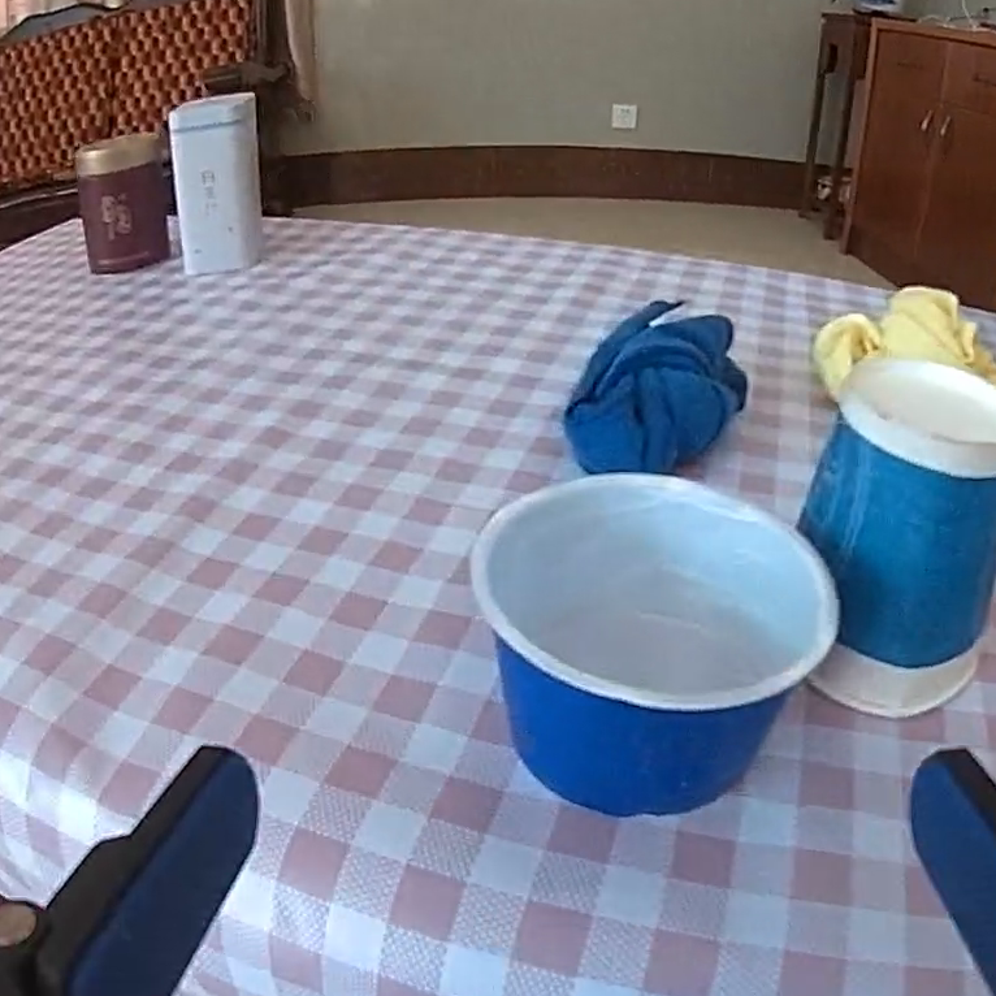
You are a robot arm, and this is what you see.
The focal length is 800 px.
How far off is the blue cloth from whoever took this picture?

Close to 0.288 m.

What's the distance to the bowl from the camera position?

Its depth is about 0.214 m.

With the gripper opened to 0.2 m, will the bowl fit between the fingers? Return a boolean.

true

how far away is the bowl near (658, 637) from the blue cloth near (658, 405)

~0.106 m

